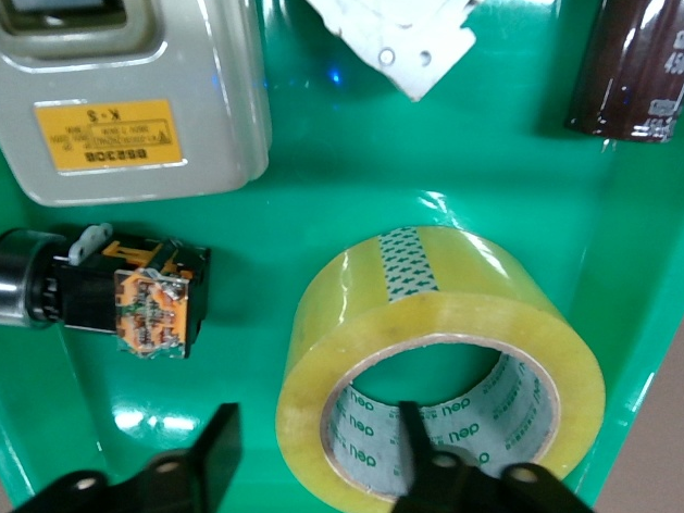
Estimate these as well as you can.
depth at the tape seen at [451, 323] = 121 mm
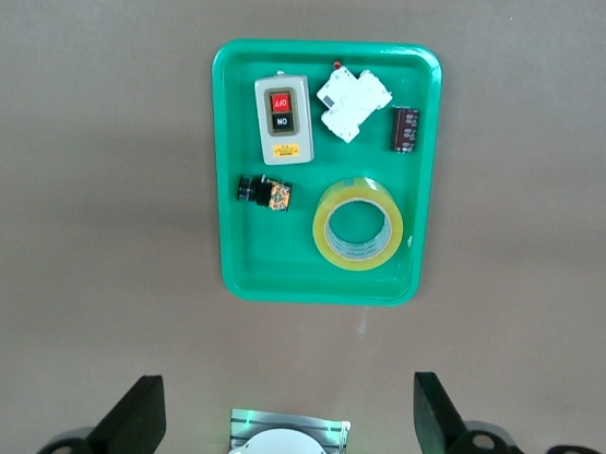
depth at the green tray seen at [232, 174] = 532 mm
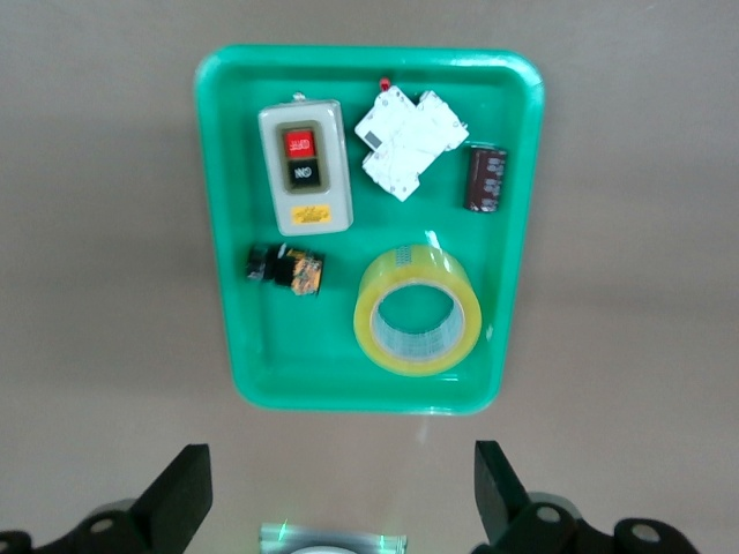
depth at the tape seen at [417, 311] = 440 mm
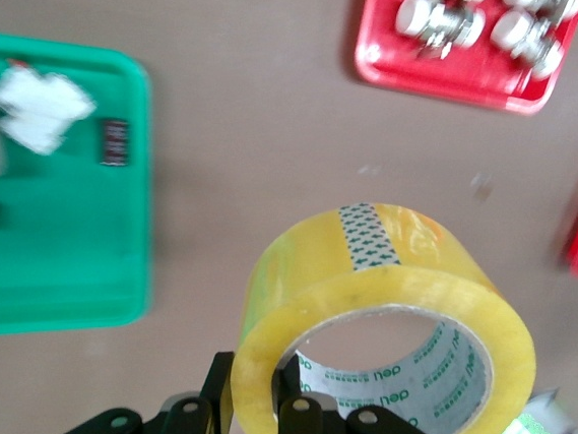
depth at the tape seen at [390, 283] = 118 mm
